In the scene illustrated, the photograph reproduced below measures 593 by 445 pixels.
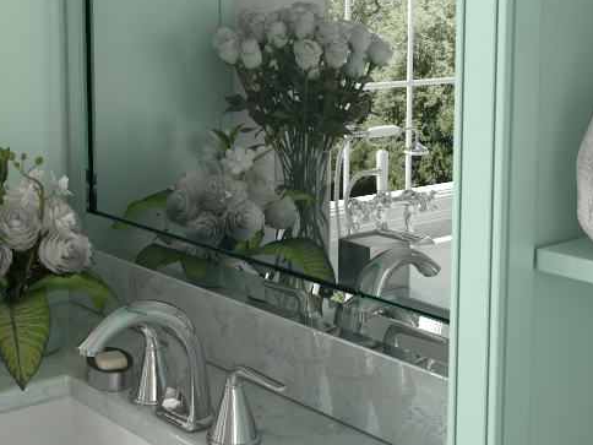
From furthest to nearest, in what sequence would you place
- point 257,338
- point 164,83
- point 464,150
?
point 164,83 > point 257,338 > point 464,150

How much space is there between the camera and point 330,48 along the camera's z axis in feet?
5.40

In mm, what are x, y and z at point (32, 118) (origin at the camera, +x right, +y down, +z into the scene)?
(-549, -216, 2226)

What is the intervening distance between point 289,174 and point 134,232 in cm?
48

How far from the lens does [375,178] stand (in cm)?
161

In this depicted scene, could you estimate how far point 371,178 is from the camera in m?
1.62

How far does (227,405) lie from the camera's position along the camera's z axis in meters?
1.63

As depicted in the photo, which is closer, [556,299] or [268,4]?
[556,299]

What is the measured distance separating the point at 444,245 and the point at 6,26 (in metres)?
1.10

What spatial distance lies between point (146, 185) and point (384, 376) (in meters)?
0.69

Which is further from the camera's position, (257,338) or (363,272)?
(257,338)

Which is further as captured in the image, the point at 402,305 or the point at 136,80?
the point at 136,80

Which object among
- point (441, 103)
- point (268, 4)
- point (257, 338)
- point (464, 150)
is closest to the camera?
point (464, 150)

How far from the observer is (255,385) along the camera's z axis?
1.88 meters

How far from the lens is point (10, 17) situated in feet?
7.07

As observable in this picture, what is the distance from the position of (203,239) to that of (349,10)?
0.56 m

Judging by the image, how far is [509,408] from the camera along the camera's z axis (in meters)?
0.93

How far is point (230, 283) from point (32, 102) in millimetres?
647

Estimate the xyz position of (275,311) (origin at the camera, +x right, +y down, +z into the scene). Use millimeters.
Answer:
(-36, 147, 1816)

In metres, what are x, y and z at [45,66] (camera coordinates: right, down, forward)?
(-0.52, -0.32, 2.23)

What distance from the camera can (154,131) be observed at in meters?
2.05

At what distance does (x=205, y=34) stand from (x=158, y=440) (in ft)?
2.26

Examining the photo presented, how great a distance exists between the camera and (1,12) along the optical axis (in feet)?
7.02
